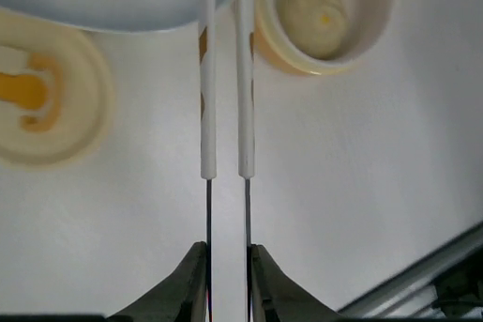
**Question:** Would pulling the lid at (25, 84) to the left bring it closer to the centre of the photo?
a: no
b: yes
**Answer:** a: no

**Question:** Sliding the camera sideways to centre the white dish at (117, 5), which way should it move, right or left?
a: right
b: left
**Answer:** b: left

